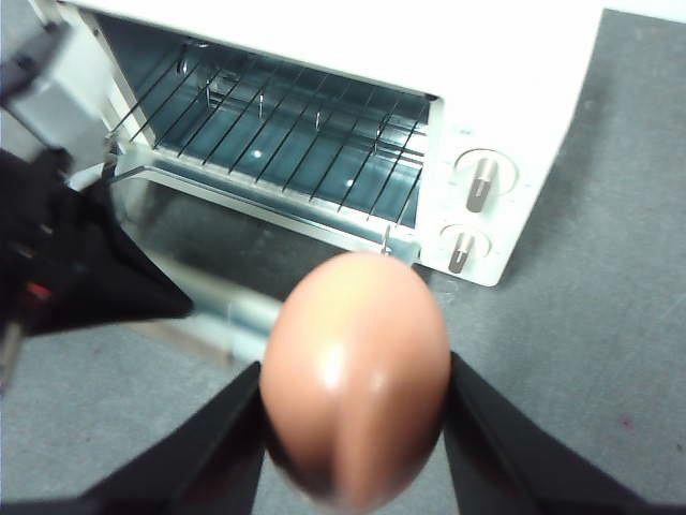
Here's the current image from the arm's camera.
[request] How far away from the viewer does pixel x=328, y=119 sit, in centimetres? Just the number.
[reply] 49.7
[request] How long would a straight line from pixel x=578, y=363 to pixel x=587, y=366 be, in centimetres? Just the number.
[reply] 0.7
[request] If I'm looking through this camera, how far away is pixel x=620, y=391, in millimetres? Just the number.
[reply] 368
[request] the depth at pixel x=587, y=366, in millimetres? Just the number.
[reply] 379
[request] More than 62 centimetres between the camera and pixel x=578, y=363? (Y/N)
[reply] N
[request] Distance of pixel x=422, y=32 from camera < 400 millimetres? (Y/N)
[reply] Y
